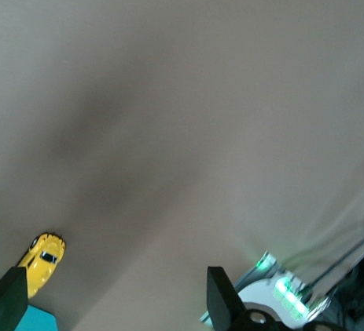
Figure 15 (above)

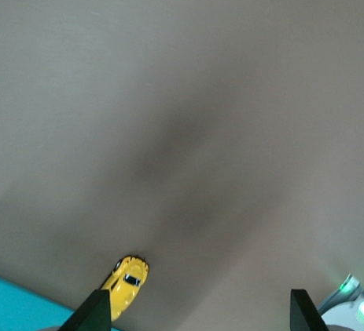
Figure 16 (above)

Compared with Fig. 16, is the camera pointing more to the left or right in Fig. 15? Right.
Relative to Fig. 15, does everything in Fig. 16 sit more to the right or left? Right.
